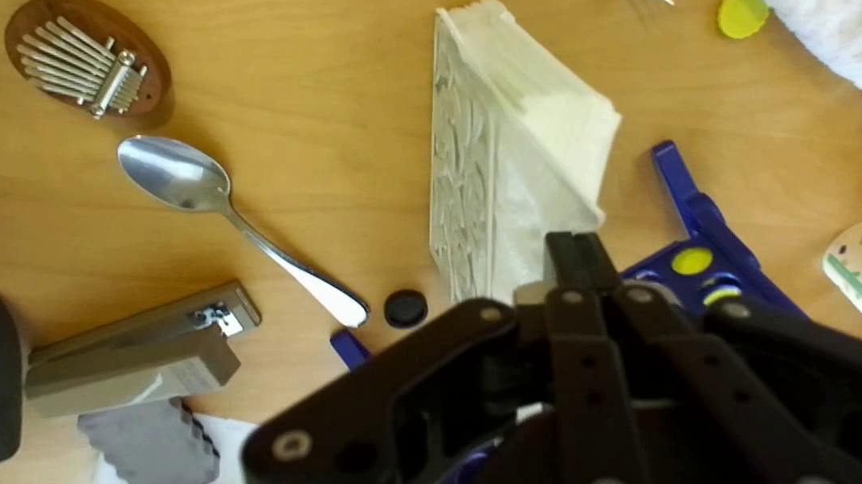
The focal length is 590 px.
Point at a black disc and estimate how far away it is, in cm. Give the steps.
Position in the image: (406, 307)
Opposite edges: (383, 309), (428, 309)
Size in pixels = 428 − 383 = 45 px
Actual size ≈ 3.2 cm
Distance = focal length × actual size ÷ size in pixels = 590 × 3.2 ÷ 45 = 42.0 cm
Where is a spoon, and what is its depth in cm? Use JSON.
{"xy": [202, 188], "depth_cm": 33.5}
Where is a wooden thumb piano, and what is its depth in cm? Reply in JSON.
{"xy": [89, 58], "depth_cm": 28.3}
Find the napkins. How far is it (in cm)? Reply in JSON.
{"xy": [570, 115], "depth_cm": 19.1}
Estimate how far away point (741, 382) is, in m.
0.092
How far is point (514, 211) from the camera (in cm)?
19.9
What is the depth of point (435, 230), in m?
0.373
